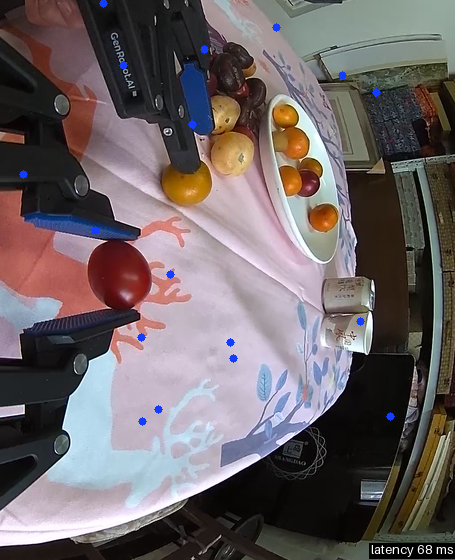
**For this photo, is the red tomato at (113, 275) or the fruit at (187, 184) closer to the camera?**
The red tomato is closest.

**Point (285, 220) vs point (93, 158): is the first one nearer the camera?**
nope

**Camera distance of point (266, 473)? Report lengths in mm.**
Its depth is about 1070 mm.

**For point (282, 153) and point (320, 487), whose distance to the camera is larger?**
It's point (320, 487).

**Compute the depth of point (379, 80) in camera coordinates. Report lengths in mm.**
Estimated at 1162 mm.

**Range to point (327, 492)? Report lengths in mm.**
Depth: 896 mm.

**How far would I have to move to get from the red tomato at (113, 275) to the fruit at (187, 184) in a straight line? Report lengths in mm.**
Approximately 103 mm.

